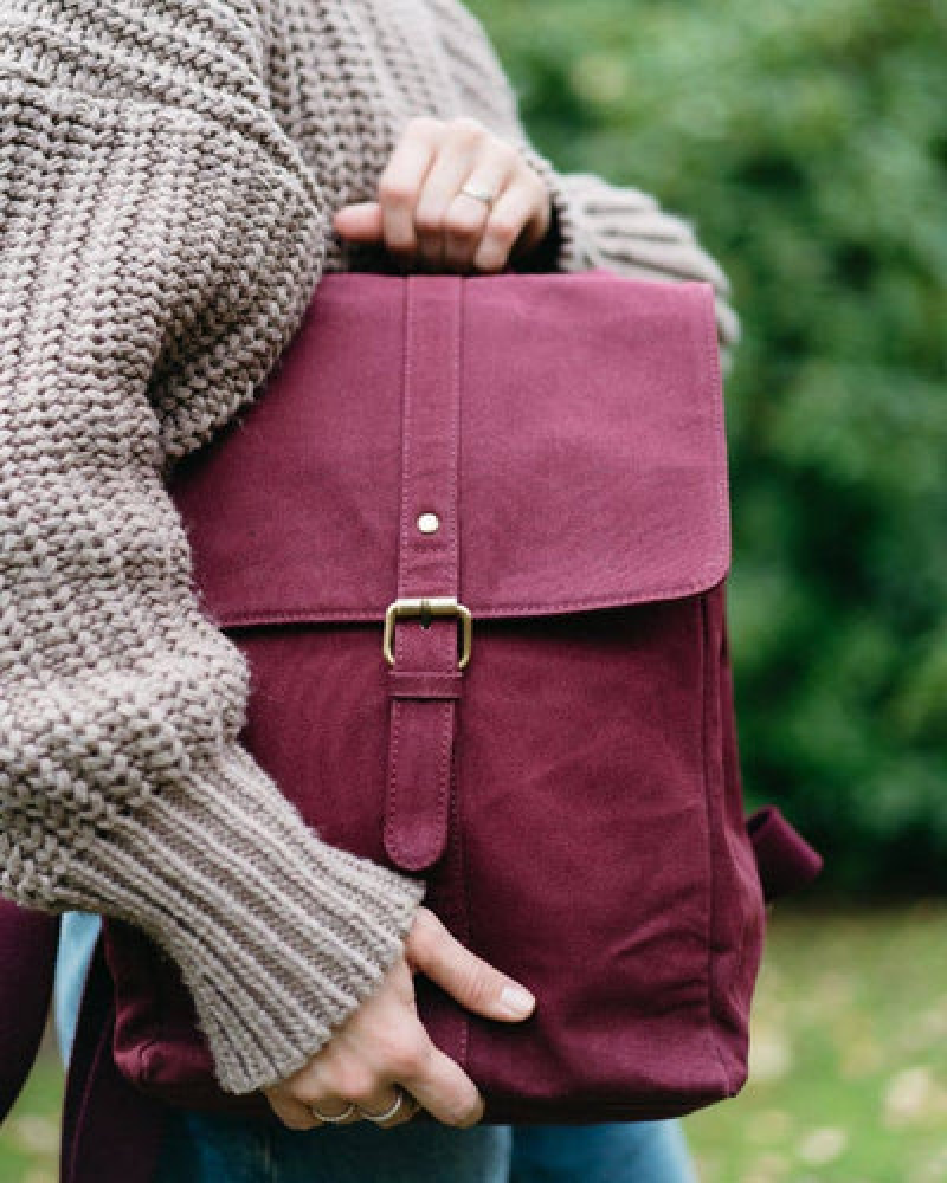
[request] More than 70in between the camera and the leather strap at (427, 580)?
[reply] Nope.
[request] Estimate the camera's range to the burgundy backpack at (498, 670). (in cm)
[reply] 109.6cm.
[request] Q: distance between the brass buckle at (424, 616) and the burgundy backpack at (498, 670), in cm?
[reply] 3.9cm.
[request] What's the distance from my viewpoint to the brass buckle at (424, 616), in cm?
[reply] 109.4cm.
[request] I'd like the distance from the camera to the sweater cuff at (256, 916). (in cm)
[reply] 104.3cm.
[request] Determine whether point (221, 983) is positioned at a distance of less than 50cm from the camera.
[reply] Nope.
